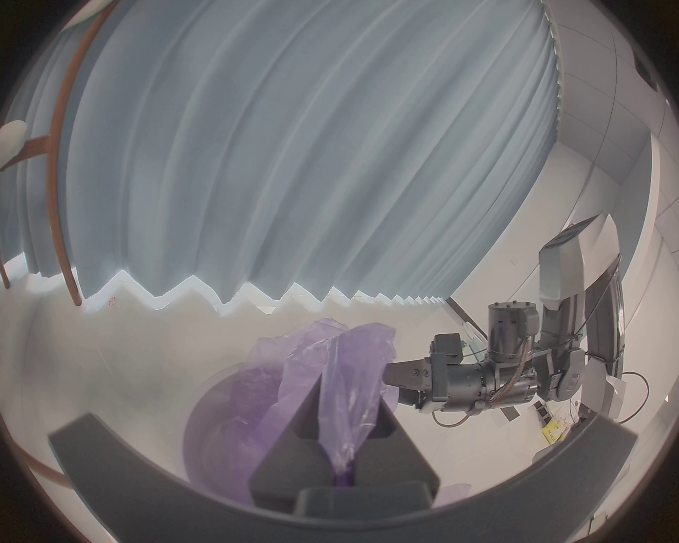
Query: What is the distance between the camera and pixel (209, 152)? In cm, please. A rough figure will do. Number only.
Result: 28
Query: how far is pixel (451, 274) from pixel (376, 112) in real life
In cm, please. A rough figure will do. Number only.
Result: 152
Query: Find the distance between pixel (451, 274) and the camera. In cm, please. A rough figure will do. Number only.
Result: 148
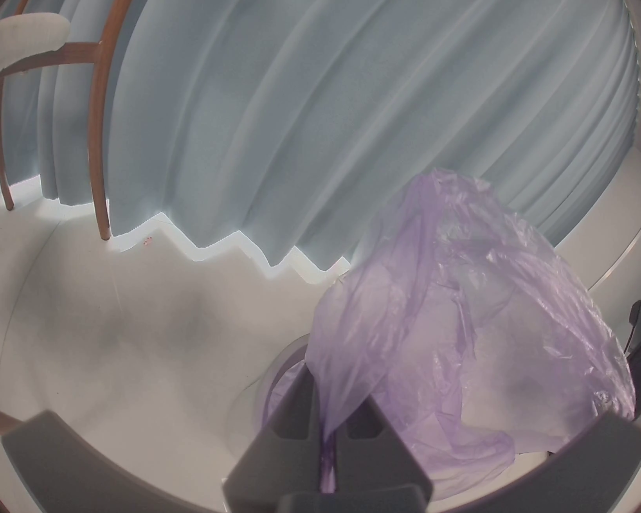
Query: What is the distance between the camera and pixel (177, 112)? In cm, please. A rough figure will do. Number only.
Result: 27
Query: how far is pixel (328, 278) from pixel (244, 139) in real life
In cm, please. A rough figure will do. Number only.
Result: 51
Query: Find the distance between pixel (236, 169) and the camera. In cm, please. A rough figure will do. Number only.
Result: 35
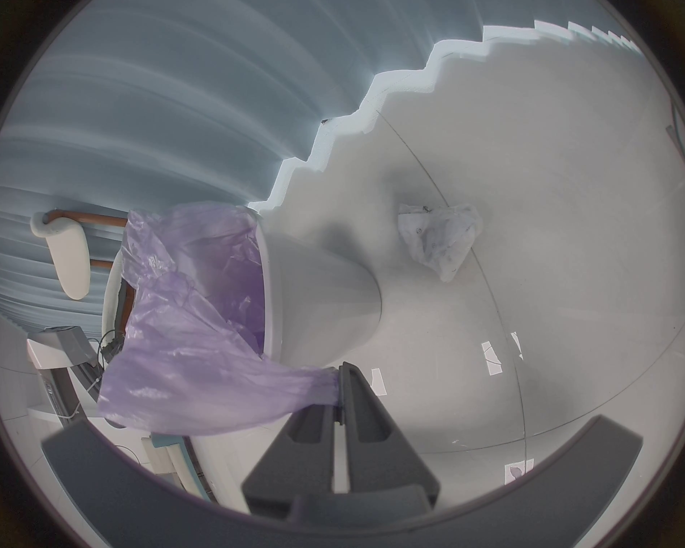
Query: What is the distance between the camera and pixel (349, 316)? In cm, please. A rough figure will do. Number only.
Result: 23
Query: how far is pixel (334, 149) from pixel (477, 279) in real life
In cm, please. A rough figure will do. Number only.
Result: 44
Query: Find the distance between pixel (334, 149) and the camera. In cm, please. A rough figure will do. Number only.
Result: 43
